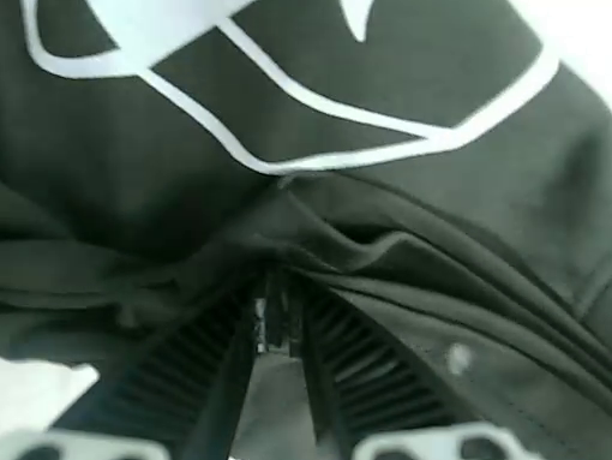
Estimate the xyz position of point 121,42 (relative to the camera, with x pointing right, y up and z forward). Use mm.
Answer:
(-41, 42, 120)

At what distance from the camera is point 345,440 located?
0.082m

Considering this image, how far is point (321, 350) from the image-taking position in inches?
4.03

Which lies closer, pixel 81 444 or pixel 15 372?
pixel 81 444

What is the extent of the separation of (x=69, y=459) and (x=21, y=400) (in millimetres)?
103

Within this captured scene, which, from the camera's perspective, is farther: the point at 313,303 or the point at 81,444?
the point at 313,303

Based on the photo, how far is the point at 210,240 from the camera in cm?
13.2

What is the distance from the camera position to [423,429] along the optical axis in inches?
3.25

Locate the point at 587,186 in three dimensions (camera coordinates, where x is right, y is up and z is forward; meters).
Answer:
(0.065, 0.010, 0.126)

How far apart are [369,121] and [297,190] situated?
23 mm

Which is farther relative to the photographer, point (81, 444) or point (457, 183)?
point (457, 183)

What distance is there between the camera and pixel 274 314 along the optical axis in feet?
0.405

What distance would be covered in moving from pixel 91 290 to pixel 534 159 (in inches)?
4.20

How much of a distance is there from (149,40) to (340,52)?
4.2 cm

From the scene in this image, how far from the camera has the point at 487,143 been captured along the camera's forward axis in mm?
123

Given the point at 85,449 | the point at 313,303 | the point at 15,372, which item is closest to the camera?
the point at 85,449

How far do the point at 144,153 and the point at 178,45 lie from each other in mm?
26

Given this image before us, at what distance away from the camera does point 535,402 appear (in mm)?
146

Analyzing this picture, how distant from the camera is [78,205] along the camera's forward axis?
0.134 metres

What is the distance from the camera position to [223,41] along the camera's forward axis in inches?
4.64

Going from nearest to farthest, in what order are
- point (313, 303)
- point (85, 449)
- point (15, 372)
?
point (85, 449) < point (313, 303) < point (15, 372)

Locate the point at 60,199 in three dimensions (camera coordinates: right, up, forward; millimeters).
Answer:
(-60, 7, 133)

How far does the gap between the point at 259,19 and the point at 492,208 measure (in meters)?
0.069
